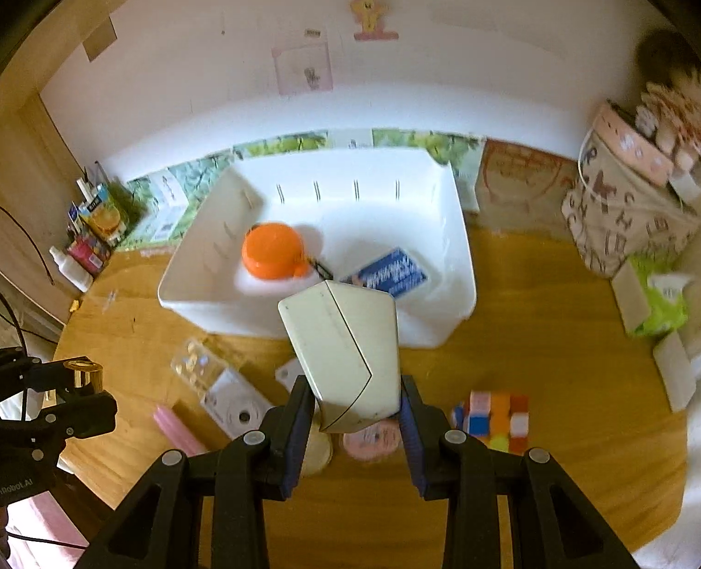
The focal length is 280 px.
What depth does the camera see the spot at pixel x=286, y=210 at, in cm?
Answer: ~42.3cm.
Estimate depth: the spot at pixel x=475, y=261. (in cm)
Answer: ~33.4cm.
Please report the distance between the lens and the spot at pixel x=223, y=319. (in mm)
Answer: ~268mm.
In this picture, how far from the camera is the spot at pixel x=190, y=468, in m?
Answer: ~0.059m.
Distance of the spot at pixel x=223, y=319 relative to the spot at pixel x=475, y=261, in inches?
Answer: ~11.8in.
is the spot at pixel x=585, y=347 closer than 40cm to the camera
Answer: Yes.
